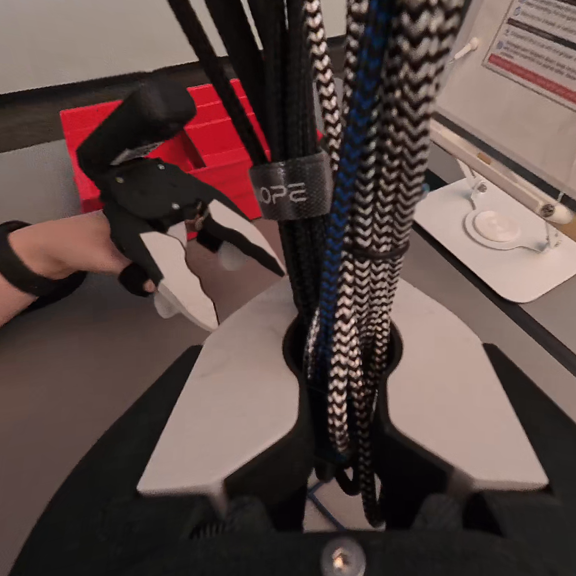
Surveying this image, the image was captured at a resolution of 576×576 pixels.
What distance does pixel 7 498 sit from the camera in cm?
34.5

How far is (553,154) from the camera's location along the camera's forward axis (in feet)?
1.019

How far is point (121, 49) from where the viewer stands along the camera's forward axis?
2.588 m

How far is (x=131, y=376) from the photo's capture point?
1.339 ft

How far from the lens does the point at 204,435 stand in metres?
0.074

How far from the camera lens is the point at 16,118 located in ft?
7.943

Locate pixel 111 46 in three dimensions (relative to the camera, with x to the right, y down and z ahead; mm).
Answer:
(-1013, -1450, 2559)

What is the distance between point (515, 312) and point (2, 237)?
1.695 ft

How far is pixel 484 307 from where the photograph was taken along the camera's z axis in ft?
1.362

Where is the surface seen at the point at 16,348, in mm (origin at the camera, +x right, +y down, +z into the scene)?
(-271, 65, 445)

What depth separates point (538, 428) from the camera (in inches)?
2.54

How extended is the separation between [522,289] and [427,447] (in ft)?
1.459

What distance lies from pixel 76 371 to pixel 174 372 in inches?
14.92

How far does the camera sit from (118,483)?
0.225 feet

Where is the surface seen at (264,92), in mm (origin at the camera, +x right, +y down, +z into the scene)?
(-3, -37, 76)
